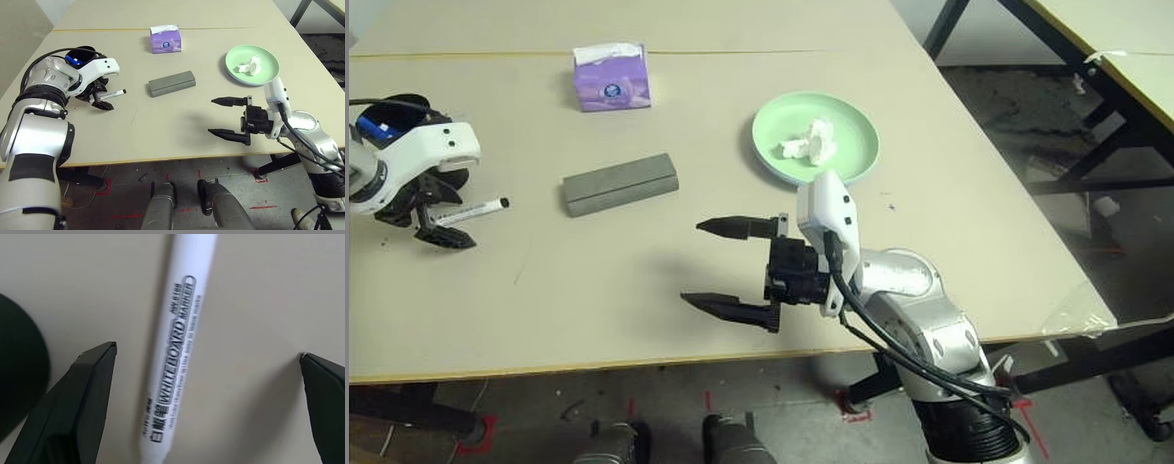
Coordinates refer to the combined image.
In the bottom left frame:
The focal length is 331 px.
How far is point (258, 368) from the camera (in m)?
0.132
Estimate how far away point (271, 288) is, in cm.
12.3
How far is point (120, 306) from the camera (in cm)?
13.2
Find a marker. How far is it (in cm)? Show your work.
Location: (175, 340)
Endpoints: (155, 336), (192, 344)
Size in pixels = √((192 − 155)² + (344 − 336)²) = 38 px
Real size ≈ 1.5 cm
Depth = focal length × real size ÷ size in pixels = 331 × 1.5 ÷ 38 = 13.1 cm
